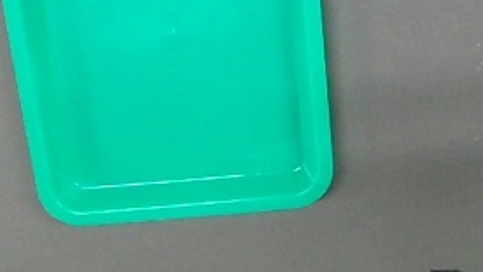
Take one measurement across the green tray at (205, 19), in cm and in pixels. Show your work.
True span ~ 26.3 cm
Edge pixels: (8, 38), (319, 9)
Apparent span = sqrt((319 - 8)**2 + (38 - 9)**2) = 312 px
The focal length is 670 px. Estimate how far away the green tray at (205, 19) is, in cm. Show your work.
Depth = focal length * true span / apparent span = 670 * 26.3 / 312 = 56.5 cm
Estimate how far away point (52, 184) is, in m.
0.597
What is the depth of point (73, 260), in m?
0.641
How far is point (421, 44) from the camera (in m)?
0.595
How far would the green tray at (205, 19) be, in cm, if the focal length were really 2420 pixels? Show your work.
Depth = focal length * true span / apparent span = 2420 * 26.3 / 312 = 204.0 cm
